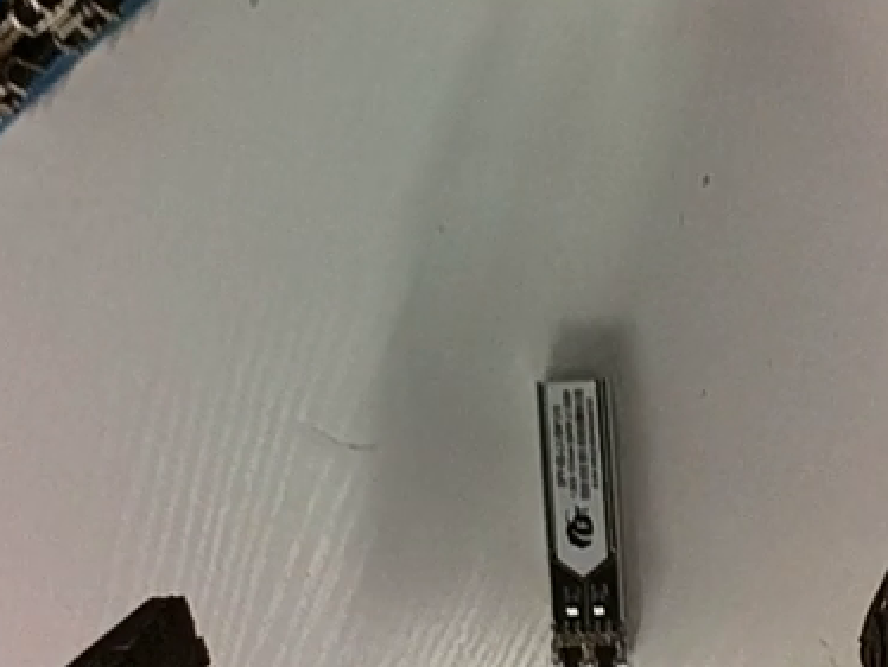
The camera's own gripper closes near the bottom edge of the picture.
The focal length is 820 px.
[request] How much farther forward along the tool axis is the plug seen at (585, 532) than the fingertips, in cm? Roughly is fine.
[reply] about 4 cm
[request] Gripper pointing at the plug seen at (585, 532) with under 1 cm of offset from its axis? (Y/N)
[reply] N
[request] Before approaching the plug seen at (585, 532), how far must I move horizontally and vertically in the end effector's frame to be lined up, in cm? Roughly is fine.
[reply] right by 1 cm, then down by 2 cm
